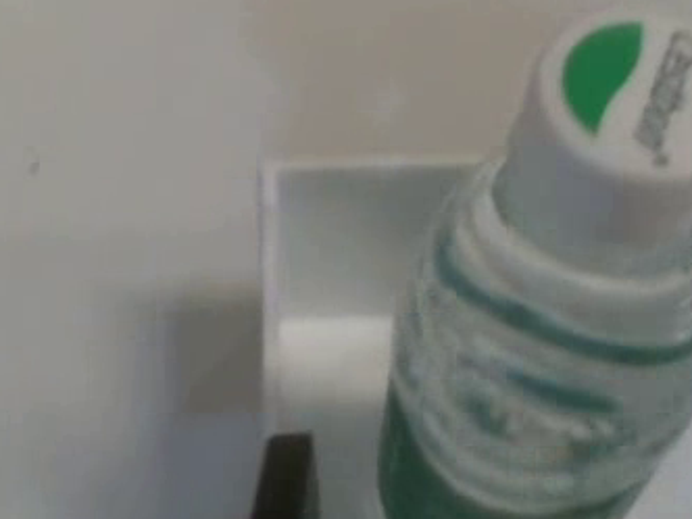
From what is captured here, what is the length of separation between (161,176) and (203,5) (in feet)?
0.24

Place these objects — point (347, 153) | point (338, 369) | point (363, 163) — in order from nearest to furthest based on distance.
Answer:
point (363, 163), point (338, 369), point (347, 153)

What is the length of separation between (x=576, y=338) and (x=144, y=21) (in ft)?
0.85

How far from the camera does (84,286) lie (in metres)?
0.37

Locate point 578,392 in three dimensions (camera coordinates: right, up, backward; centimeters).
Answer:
(4.0, -2.3, -21.8)

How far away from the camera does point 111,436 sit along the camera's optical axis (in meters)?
0.35

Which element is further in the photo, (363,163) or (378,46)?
(378,46)

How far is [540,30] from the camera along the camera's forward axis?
0.43 metres

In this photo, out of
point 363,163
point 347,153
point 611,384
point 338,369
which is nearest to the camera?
point 611,384

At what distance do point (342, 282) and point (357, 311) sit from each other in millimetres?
17

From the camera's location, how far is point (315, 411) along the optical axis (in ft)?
1.15

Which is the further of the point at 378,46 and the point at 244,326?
the point at 378,46

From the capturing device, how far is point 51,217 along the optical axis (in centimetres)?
38.3

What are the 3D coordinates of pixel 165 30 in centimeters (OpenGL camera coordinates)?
(-6.1, 7.7, -42.5)

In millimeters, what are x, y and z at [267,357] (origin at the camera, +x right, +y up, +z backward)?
(-18, -22, -283)

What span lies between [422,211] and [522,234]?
121 millimetres

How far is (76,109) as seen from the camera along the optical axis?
0.41 m

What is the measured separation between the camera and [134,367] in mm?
358

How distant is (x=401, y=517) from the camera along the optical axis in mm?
288

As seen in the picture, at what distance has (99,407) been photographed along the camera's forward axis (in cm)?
35.1

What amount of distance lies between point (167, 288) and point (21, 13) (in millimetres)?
119

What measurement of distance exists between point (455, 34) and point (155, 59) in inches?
4.03

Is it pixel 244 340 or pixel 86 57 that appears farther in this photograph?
pixel 86 57
